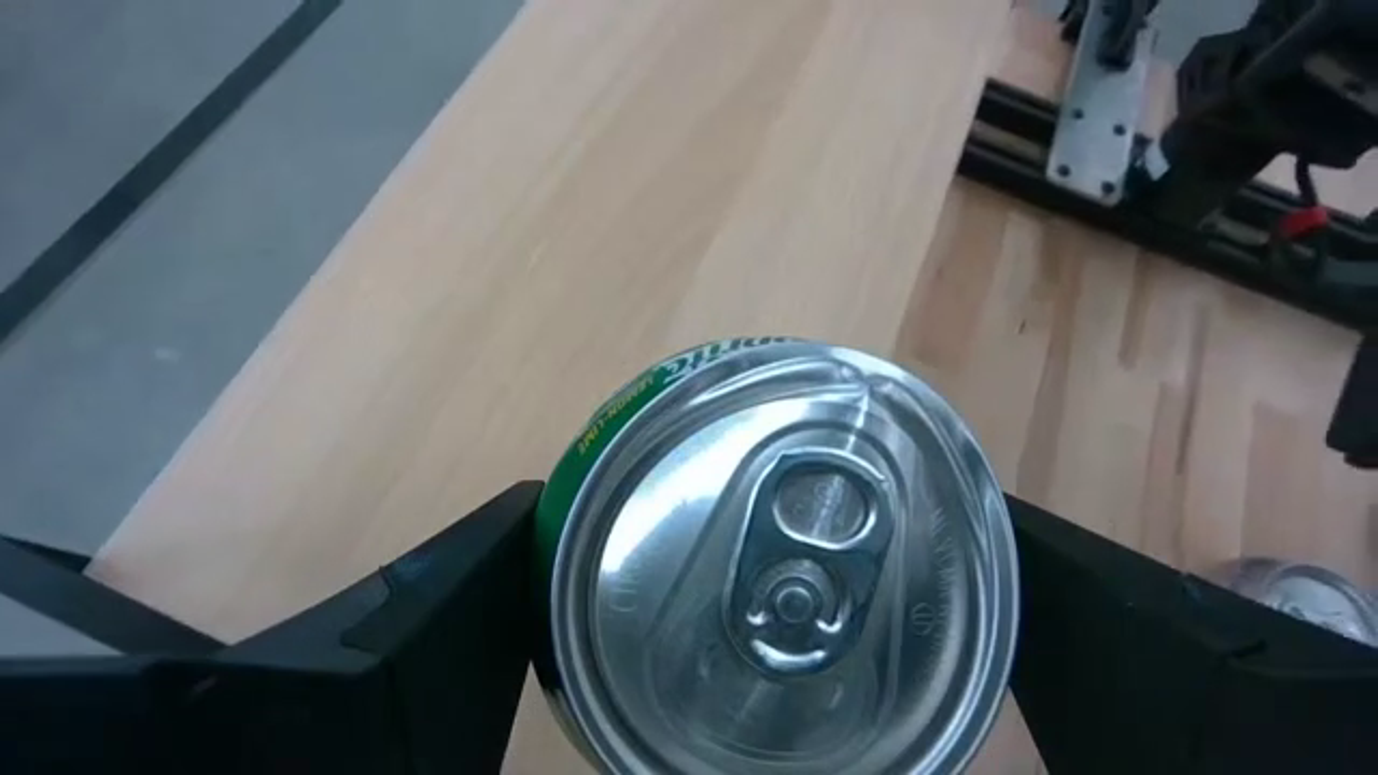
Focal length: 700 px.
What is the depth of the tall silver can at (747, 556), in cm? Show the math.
True size ~ 5.6 cm
Endpoints: (539, 556), (1015, 556)
Apparent size = 1015 - 539 = 476 px
Depth = focal length * true size / apparent size = 700 * 5.6 / 476 = 8.2 cm
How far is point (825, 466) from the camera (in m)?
0.08
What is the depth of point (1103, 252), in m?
0.46
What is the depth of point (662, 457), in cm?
8.1
